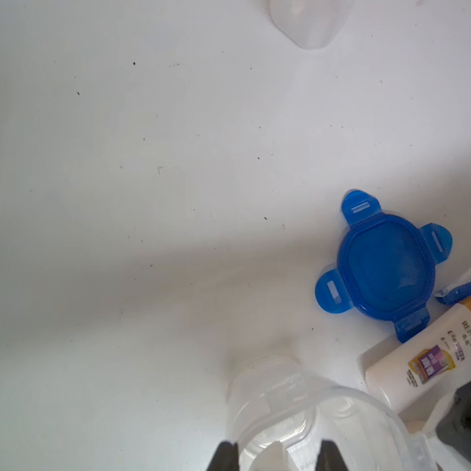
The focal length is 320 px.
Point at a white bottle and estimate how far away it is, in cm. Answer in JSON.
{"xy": [308, 12], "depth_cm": 29.2}
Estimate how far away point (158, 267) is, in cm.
24.4
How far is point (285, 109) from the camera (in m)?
0.277
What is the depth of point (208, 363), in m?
0.241
